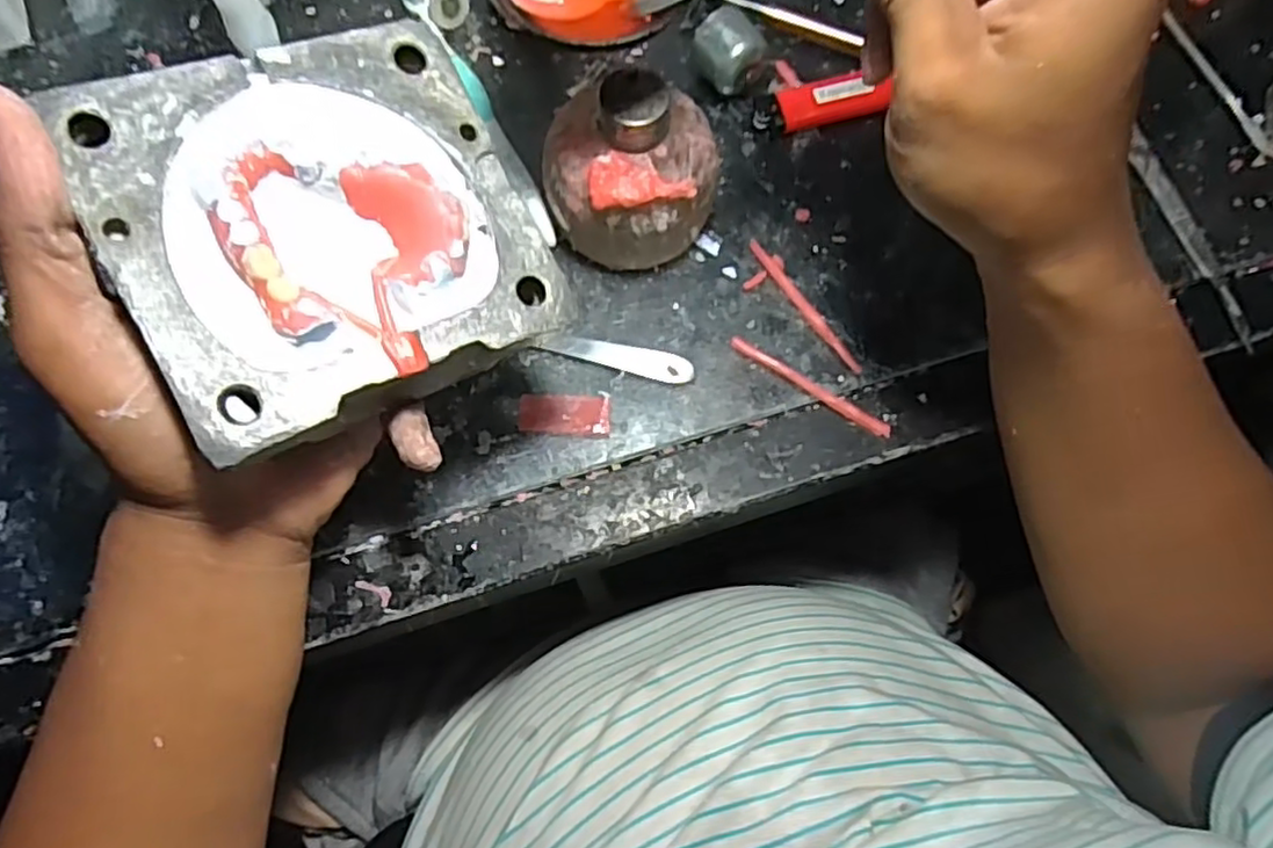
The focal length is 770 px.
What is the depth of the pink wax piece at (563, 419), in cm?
33.4
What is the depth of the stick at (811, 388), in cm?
34.1
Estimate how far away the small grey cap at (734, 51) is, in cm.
38.1
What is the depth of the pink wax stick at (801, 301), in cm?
35.2
